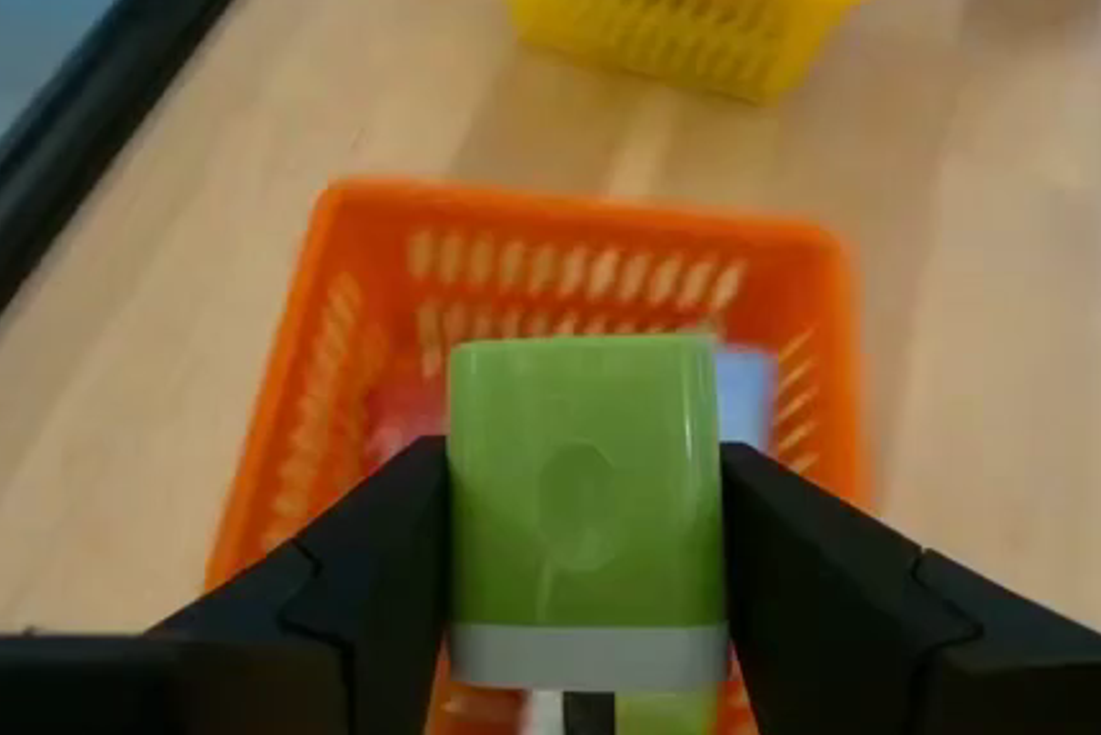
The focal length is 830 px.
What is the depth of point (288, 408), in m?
0.165
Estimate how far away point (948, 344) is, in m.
0.225
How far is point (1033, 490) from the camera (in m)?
0.206
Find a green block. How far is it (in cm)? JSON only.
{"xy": [585, 477], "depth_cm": 8.9}
